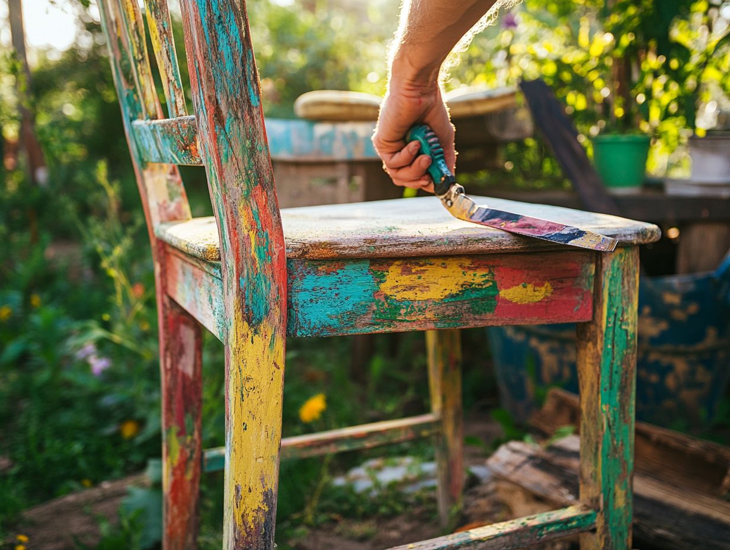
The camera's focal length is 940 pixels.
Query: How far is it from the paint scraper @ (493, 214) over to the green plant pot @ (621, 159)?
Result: The distance is about 1.1 meters.
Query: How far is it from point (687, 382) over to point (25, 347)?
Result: The distance is about 1.3 meters.
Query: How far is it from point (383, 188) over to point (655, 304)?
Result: The distance is about 0.6 meters.
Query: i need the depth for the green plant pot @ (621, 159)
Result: The green plant pot @ (621, 159) sits about 1.9 meters away.
